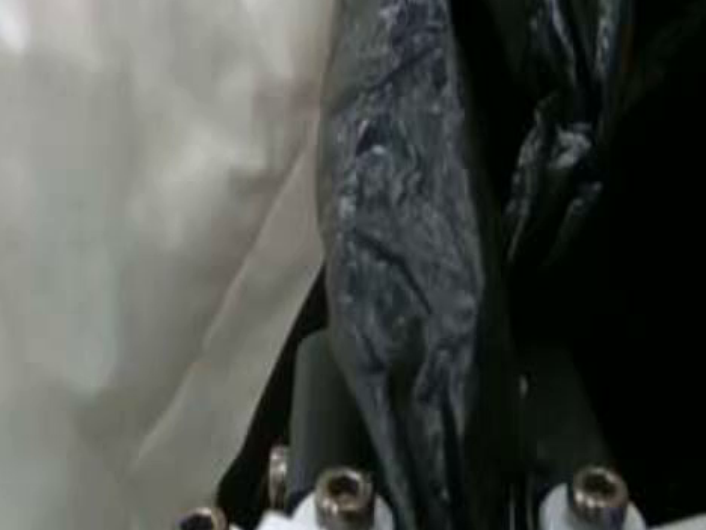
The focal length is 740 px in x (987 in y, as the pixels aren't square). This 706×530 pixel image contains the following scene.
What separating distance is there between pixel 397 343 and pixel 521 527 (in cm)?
2.6

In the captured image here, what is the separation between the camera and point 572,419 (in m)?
0.109

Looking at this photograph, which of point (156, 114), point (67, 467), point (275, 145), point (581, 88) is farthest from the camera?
point (275, 145)

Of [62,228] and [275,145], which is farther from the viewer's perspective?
[275,145]

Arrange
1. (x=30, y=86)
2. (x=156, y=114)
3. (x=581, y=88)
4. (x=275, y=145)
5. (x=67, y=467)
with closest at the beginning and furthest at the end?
(x=581, y=88), (x=67, y=467), (x=30, y=86), (x=156, y=114), (x=275, y=145)

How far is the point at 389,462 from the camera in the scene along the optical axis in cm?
10.0

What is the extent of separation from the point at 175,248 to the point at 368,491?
0.190 m

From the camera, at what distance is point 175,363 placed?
10.65 inches

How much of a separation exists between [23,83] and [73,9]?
33 millimetres

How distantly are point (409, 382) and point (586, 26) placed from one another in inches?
2.10

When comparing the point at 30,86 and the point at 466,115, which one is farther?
the point at 30,86

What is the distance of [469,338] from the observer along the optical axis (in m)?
0.101

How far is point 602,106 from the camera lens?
0.390 ft

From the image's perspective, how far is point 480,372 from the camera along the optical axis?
0.100m

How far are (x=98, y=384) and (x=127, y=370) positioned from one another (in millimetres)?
16

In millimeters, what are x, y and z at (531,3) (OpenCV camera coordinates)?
(29, -32, 121)

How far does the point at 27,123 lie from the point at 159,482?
0.331ft

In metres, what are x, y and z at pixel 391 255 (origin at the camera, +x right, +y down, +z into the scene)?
(0.006, -0.001, 0.107)

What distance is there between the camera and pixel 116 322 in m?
0.244

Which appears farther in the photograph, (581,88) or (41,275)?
(41,275)

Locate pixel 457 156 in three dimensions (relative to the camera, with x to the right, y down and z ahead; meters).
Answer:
(0.015, -0.012, 0.108)

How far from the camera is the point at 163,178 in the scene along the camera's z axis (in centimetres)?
27.1

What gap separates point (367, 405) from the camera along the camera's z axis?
0.103m
